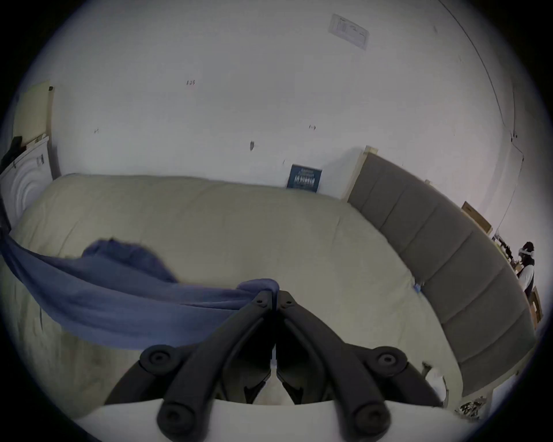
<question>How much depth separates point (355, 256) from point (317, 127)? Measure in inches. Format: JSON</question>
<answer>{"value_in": 9.5}</answer>
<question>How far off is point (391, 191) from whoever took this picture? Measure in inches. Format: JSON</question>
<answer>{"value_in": 22.4}</answer>
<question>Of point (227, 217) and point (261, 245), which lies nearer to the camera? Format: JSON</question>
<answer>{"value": "point (261, 245)"}</answer>
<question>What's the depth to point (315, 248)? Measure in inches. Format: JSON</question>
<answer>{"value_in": 18.5}</answer>
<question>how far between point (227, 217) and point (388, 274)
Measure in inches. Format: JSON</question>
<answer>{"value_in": 21.0}</answer>
